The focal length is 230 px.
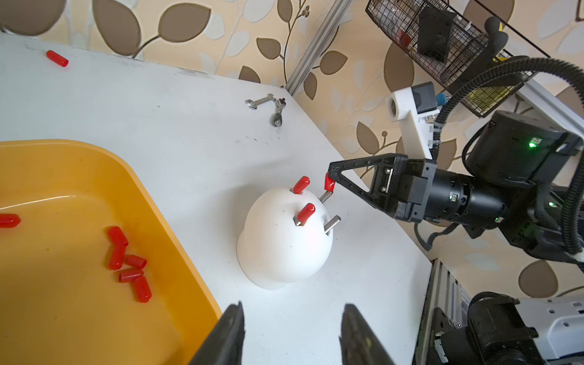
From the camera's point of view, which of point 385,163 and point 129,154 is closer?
point 385,163

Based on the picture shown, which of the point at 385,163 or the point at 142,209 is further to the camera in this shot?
the point at 385,163

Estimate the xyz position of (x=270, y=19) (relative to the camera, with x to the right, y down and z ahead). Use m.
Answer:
(-0.054, -0.400, 0.608)

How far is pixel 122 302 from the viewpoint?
214 millimetres

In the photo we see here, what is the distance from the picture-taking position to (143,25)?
0.435m

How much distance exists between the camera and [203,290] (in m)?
0.203

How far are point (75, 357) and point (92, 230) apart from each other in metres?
0.105

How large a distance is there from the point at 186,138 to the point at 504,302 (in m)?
0.591

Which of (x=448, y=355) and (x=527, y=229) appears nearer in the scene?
(x=527, y=229)

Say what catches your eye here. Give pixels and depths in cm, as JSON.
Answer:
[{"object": "bare screws", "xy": [331, 225], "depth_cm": 27.3}, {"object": "yellow-orange tray", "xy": [53, 319], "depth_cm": 18.3}, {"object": "white dome", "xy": [278, 262], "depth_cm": 25.2}, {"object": "sleeves", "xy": [117, 258], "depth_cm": 22.6}]

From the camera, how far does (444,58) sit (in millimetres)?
515

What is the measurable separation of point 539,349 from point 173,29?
0.810 m

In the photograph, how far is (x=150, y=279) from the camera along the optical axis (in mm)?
235

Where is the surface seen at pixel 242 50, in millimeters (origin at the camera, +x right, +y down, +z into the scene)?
(-131, -331, 619)

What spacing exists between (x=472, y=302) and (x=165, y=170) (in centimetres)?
56.4

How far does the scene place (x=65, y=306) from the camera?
0.629 ft

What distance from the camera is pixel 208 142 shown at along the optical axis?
41.9cm

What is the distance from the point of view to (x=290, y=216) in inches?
10.17
